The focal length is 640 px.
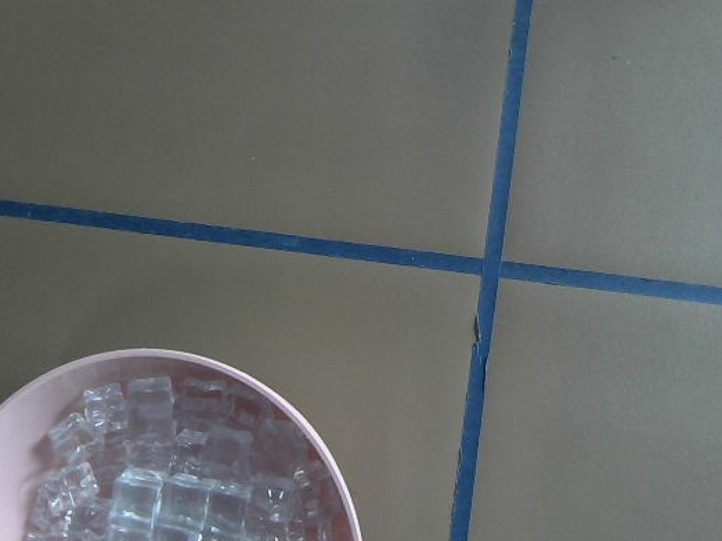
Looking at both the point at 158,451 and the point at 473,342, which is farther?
the point at 473,342

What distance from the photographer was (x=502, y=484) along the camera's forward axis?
0.37 meters

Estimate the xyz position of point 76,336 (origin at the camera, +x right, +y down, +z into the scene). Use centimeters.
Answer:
(-17.5, 4.1, 40.1)

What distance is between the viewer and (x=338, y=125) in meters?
0.39

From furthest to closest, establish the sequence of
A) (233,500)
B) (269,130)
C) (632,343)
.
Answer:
(269,130), (632,343), (233,500)

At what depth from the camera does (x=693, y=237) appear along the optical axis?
366 mm

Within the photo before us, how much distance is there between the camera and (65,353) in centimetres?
40.1

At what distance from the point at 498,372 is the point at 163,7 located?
311 mm

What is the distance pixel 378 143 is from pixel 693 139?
7.35 inches

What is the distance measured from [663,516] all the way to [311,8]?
1.203 ft

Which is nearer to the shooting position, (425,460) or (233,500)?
(233,500)

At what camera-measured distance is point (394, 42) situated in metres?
0.39

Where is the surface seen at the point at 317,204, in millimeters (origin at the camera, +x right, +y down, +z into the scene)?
(-27, -41, 391)

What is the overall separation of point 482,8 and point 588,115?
93mm

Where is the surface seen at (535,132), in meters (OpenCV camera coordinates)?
(0.105, -0.083, 0.380)

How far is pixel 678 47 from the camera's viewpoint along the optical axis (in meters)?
0.38

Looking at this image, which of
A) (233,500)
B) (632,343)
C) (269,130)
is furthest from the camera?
(269,130)

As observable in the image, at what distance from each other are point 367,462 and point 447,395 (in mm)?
61

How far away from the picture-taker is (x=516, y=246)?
1.234 feet

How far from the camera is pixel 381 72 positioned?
0.39m

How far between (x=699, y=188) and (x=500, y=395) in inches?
6.61

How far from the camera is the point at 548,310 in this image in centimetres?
37.1

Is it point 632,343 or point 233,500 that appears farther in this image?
point 632,343
